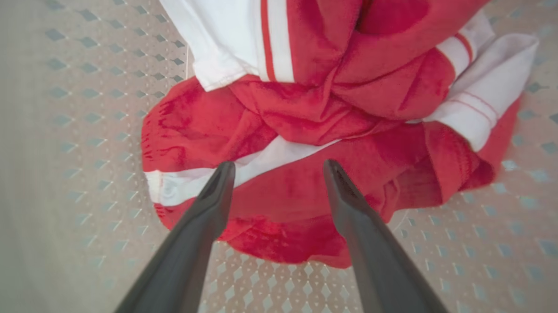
i need the depth for the spot at column 513, row 203
1: 0.094 meters
2: 0.051 meters
Answer: 1
What distance separates the spot at column 117, row 251 from the camera?
1: 0.905 meters
2: 0.134 meters
3: 0.253 meters
4: 0.479 meters
Answer: 2
For the log: distance between the spot at column 37, row 183 and the spot at column 487, row 185?
1: 0.368 meters
2: 0.638 meters
3: 1.106 meters
4: 0.212 meters
Answer: 4
Tell which is farther away: the spot at column 128, row 52 or the spot at column 495, row 190.
1: the spot at column 495, row 190
2: the spot at column 128, row 52
Answer: 2
In this photo, does the spot at column 37, row 183 lie less than 0.3 meters from the point the shot was taken from?
1: Yes
2: No
Answer: 1
Along the viewing direction, how far away is the spot at column 487, row 185?
1: 0.105 meters
2: 0.055 meters
Answer: 1
